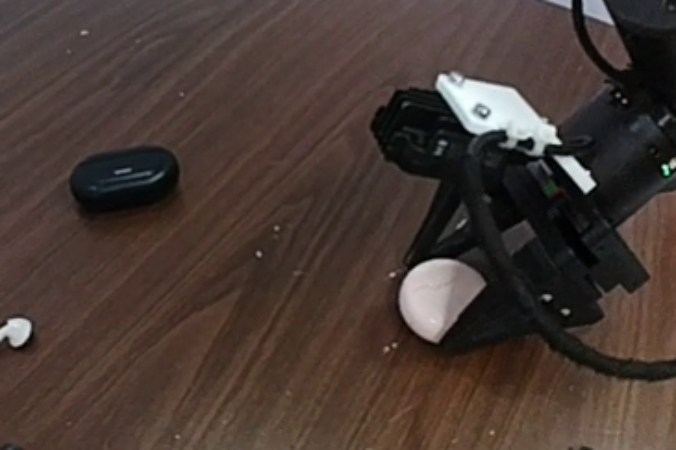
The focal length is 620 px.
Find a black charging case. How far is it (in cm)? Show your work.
Location: (136, 176)
Endpoints: (70, 188), (178, 170)
Size in pixels = √((178 − 70)² + (188 − 170)²) = 109 px
Real size ≈ 6.6 cm
Depth = focal length × real size ÷ size in pixels = 620 × 6.6 ÷ 109 = 37.5 cm
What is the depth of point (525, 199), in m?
0.263
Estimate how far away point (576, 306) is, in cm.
26.2
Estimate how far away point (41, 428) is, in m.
0.262
